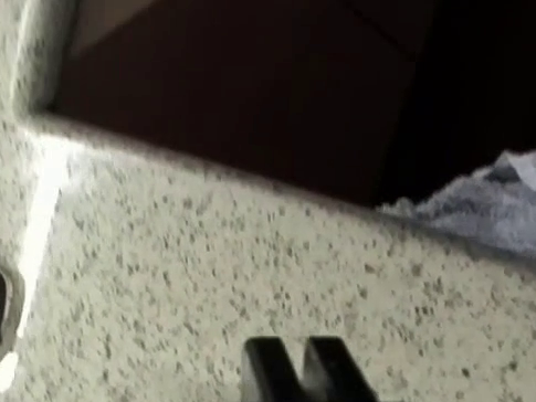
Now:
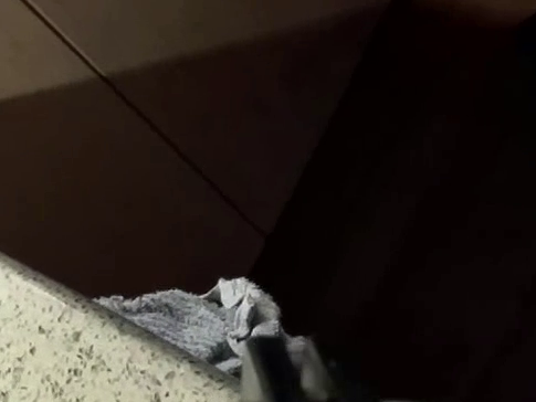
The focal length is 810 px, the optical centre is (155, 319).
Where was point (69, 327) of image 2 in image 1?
[404, 261]
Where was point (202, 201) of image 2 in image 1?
[366, 39]
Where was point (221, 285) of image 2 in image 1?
[511, 160]
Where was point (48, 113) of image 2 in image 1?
out of view
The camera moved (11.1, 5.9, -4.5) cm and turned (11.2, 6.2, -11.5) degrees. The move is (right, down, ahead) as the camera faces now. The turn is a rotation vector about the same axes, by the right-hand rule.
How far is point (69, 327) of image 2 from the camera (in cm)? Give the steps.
In image 1: (404, 261)
Lens distortion: small
Without the rotation = (404, 261) rotated by (-11.2, -6.2, 11.5) degrees = (304, 460)
Disparity in x = 304 − 69 = 235 px
Pixels from centre = 304 − 155 = 149 px
Depth = (focal length × move right − pixels from centre × move ahead) / disparity = (810 × 11.1 − 149 × (-4.5)) / 235 = (8991 − (-670.5)) / 235 = 9661.5 / 235 = 41.1 cm
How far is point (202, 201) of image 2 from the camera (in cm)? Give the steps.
In image 1: (366, 39)
Lens distortion: small
Without the rotation = (366, 39) rotated by (-11.2, -6.2, 11.5) degrees = (301, 246)
Disparity in x = 301 − 202 = 99 px
Pixels from centre = 301 − 155 = 146 px
Depth = (focal length × move right − pixels from centre × move ahead) / disparity = (810 × 11.1 − 146 × (-4.5)) / 99 = (8991 − (-657)) / 99 = 9648 / 99 = 97.5 cm
